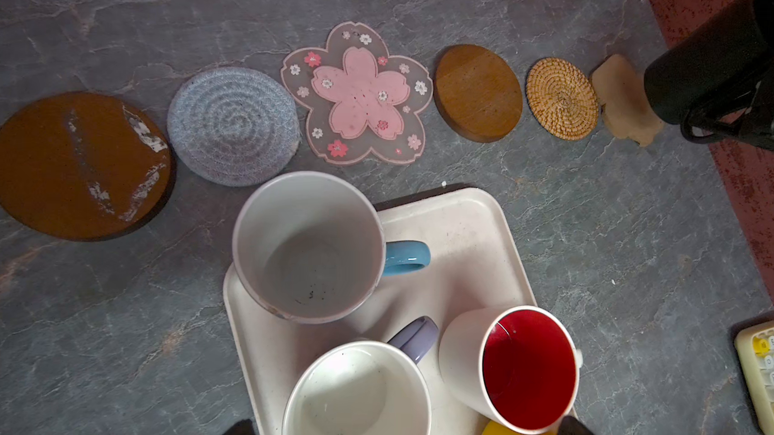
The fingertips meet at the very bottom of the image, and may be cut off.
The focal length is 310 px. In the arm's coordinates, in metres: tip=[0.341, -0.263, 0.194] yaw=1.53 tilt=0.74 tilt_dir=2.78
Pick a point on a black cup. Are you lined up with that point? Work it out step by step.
Black cup: pixel (751, 30)
Where the gripper would land, going straight down: (348, 373)
Error right in the image: about 0.339 m
Error up in the image: about 0.283 m
Image right, in the arm's axes = (cos(yaw), sin(yaw)) = (cos(1.53), sin(1.53)) = (0.041, 0.999)
Image up, in the arm's axes = (-sin(yaw), cos(yaw)) = (-0.999, 0.041)
Move = error right * image right + error up * image up = 0.339 * (0.041, 0.999) + 0.283 * (-0.999, 0.041) = (-0.269, 0.350) m
Goal = tip + move = (0.341, -0.263) + (-0.269, 0.350) = (0.072, 0.087) m
Length of the move = sqrt((-0.269)^2 + 0.350^2) = 0.441 m
Lined up (within 0.02 m)? 0.441 >= 0.02, so no
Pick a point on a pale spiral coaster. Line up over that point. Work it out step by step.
Pale spiral coaster: pixel (232, 114)
Where the gripper would land, going straight down: (348, 373)
Error right in the image: about -0.110 m
Error up in the image: about 0.208 m
Image right, in the arm's axes = (cos(yaw), sin(yaw)) = (cos(1.53), sin(1.53)) = (0.041, 0.999)
Image up, in the arm's axes = (-sin(yaw), cos(yaw)) = (-0.999, 0.041)
Move = error right * image right + error up * image up = -0.110 * (0.041, 0.999) + 0.208 * (-0.999, 0.041) = (-0.212, -0.101) m
Goal = tip + move = (0.341, -0.263) + (-0.212, -0.101) = (0.129, -0.364) m
Length of the move = sqrt((-0.212)^2 + (-0.101)^2) = 0.235 m
Lined up before moving (within 0.02 m)? 0.235 >= 0.02, so no
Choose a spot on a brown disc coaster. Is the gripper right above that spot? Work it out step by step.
Brown disc coaster: pixel (80, 160)
Where the gripper would land, going straight down: (348, 373)
Error right in the image: about -0.205 m
Error up in the image: about 0.151 m
Image right, in the arm's axes = (cos(yaw), sin(yaw)) = (cos(1.53), sin(1.53)) = (0.041, 0.999)
Image up, in the arm's axes = (-sin(yaw), cos(yaw)) = (-0.999, 0.041)
Move = error right * image right + error up * image up = -0.205 * (0.041, 0.999) + 0.151 * (-0.999, 0.041) = (-0.159, -0.199) m
Goal = tip + move = (0.341, -0.263) + (-0.159, -0.199) = (0.182, -0.462) m
Length of the move = sqrt((-0.159)^2 + (-0.199)^2) = 0.255 m
Lined up (within 0.02 m)? 0.255 >= 0.02, so no
